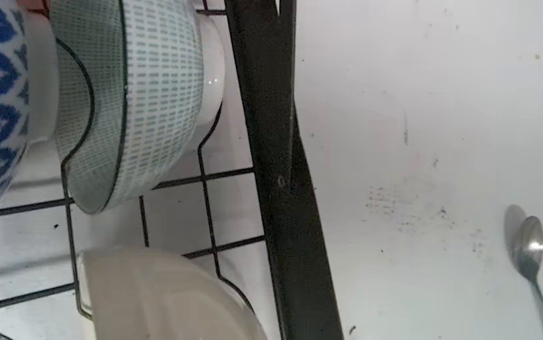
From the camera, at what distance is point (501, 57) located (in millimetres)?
419

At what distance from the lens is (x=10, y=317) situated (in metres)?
0.204

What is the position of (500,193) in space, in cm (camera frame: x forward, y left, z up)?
(38.9, -18.0, -1.6)

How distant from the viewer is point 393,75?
352 mm

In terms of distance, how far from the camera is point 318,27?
0.323 metres

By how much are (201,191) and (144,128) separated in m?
0.117

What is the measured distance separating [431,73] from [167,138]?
0.277 m

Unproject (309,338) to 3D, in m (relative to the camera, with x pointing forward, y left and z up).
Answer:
(0.233, -0.017, -0.077)

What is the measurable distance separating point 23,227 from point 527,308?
367 mm

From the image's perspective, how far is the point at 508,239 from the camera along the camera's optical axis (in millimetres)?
384

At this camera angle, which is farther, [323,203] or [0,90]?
[323,203]

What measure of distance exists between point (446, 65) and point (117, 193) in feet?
1.023

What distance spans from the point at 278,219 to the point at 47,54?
131mm

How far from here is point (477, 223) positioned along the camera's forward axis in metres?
0.371

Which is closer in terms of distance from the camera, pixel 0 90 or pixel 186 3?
pixel 0 90

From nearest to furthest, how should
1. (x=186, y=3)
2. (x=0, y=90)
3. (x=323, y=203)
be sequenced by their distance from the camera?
(x=0, y=90) < (x=186, y=3) < (x=323, y=203)

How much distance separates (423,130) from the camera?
1.175ft

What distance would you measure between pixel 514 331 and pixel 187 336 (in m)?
0.314

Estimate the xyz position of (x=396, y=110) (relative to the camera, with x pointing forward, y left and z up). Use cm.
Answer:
(34.8, -9.0, 4.3)

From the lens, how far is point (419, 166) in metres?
0.351

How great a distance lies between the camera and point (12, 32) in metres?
0.132

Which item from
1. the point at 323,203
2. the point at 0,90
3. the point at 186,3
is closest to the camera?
the point at 0,90
